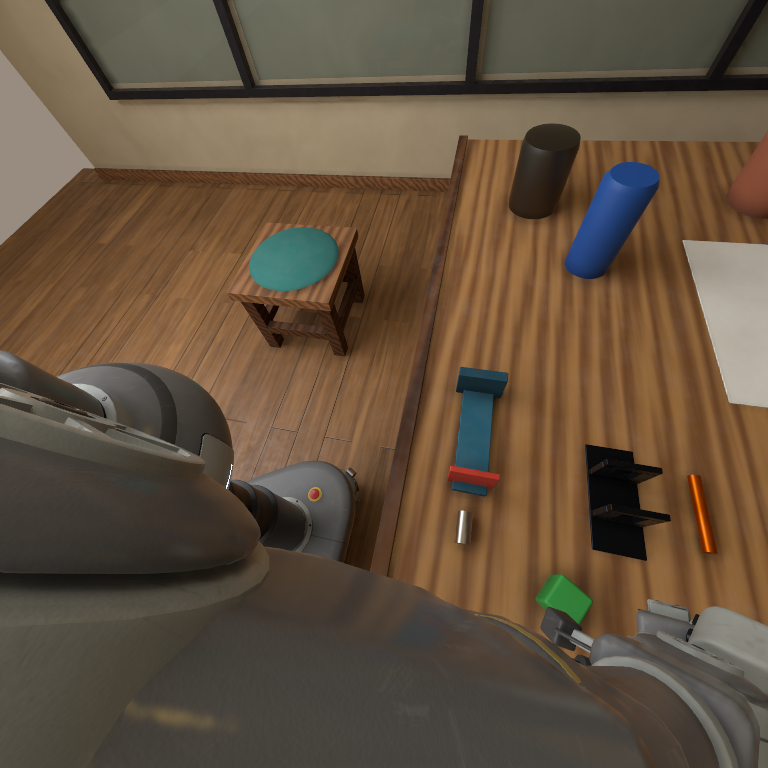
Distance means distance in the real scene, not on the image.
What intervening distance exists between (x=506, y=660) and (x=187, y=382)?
54.3 centimetres

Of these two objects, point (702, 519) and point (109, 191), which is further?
point (109, 191)

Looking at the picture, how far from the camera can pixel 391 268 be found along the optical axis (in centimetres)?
200.6

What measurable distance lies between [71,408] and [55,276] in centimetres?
315.0

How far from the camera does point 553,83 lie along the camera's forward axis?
1.69m

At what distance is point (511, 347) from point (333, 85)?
204.6 cm

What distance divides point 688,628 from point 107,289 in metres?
2.86

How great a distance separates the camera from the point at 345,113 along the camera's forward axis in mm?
2049

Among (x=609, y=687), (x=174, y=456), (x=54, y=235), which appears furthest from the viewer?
(x=54, y=235)

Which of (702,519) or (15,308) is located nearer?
(702,519)

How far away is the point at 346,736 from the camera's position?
0.04 metres

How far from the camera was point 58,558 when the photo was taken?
0.03 m

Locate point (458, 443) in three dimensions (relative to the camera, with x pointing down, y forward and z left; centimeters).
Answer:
(11.2, 64.0, -14.0)

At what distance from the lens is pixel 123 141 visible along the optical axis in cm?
251.8

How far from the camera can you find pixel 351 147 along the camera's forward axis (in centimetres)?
221.3

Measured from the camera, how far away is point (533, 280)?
83.7cm

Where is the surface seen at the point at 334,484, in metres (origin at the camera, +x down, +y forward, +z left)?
(0.343, 1.159, 0.169)

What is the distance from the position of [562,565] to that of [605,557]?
0.07 meters

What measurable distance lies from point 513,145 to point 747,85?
56.02 inches

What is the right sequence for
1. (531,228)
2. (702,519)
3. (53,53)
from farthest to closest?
1. (53,53)
2. (531,228)
3. (702,519)

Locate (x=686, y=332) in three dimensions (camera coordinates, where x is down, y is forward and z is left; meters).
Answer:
(-0.110, 0.726, -0.647)

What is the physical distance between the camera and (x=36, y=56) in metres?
2.14

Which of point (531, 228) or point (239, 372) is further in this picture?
point (239, 372)
